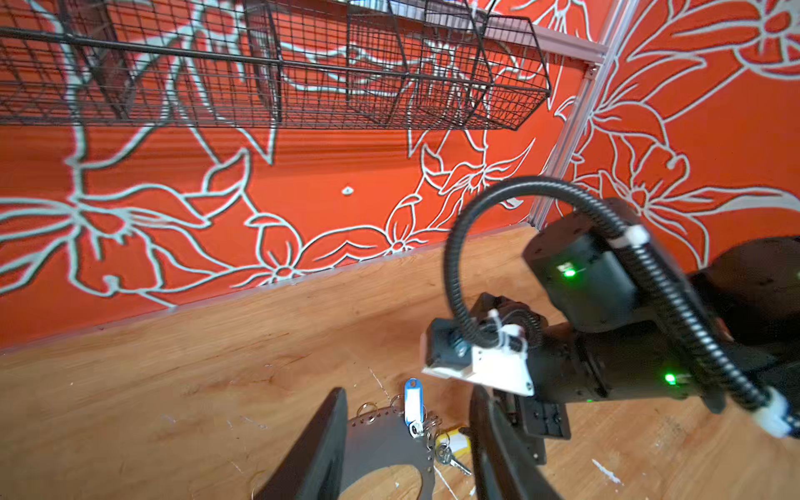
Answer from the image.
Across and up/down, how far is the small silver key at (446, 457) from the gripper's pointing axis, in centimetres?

Right by 4.5cm, then down by 24.6cm

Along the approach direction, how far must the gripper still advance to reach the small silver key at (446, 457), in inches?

4.4in

